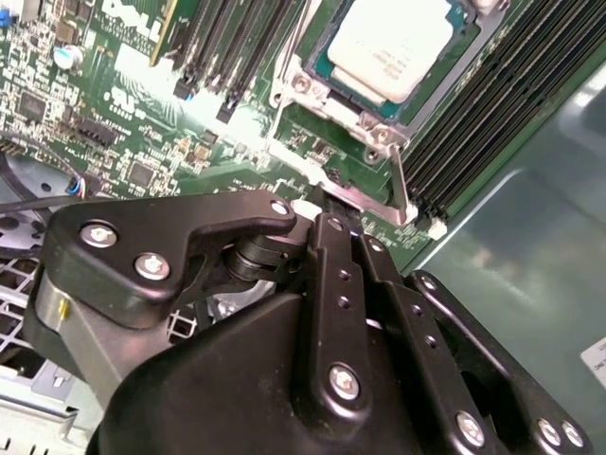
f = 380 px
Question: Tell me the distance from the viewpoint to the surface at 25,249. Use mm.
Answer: about 220mm

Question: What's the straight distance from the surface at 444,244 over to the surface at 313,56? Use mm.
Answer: about 126mm

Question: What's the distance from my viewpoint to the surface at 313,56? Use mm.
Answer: about 167mm

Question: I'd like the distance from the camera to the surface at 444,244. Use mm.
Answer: about 217mm

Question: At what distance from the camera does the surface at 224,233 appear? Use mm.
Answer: about 96mm

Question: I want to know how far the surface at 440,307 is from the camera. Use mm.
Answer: about 109mm

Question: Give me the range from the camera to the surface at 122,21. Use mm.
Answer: about 163mm

